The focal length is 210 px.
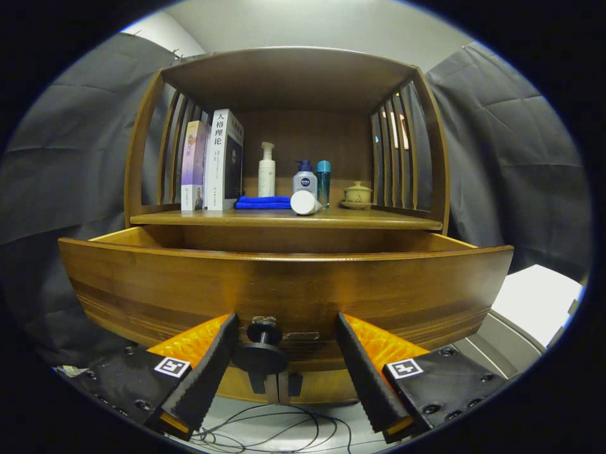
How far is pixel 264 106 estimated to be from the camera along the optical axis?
0.545 m

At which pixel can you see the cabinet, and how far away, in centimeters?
(289, 125), 59.8 centimeters

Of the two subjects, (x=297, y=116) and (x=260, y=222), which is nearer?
(x=260, y=222)

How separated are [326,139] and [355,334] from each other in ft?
2.109

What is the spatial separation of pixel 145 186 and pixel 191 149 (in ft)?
1.793

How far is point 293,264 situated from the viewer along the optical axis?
5.16 inches

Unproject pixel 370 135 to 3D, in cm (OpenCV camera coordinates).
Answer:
(22.9, -35.4, 60.9)

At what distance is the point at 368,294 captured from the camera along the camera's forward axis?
5.45 inches

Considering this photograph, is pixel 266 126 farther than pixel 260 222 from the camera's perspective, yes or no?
Yes

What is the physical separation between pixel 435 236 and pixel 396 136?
1.055 feet

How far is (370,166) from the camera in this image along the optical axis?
62.5cm

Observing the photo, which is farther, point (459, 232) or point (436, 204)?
point (459, 232)

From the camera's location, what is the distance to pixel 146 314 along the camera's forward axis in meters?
0.134

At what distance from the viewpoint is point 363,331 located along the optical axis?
0.364ft

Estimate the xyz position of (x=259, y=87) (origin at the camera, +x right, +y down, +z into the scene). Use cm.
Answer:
(-10.9, -42.7, 41.9)

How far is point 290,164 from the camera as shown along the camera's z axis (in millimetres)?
615

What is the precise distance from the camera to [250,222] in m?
0.271

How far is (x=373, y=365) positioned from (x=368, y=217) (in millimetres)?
283
